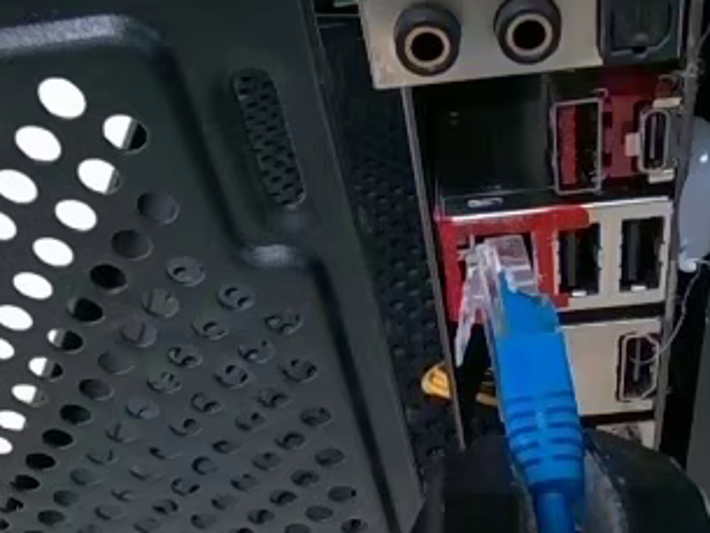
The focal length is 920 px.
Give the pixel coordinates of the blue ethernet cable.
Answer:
(538, 434)

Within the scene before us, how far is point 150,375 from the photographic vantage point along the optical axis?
5.52 inches

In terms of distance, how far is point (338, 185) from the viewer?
4.71 inches

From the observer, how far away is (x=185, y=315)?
0.433ft

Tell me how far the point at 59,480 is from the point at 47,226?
0.05 m

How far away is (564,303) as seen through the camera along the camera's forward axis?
13.2 centimetres

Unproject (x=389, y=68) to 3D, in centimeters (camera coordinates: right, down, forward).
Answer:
(0.4, -2.2, 11.0)

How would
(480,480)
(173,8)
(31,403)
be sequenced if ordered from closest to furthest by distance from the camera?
(480,480) < (173,8) < (31,403)

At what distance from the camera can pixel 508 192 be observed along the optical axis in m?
0.13

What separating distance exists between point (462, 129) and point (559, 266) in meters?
0.02

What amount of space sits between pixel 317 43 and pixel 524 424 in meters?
0.05

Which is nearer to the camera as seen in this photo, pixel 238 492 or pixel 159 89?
pixel 159 89

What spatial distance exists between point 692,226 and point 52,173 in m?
0.08

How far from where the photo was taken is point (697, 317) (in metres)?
0.13

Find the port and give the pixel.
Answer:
(473, 252)

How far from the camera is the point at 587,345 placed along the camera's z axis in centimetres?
13.6

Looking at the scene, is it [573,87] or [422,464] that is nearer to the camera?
[573,87]

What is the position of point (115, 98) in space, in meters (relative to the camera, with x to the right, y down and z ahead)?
(-0.026, -0.018, 0.109)

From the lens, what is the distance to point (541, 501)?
0.08 meters
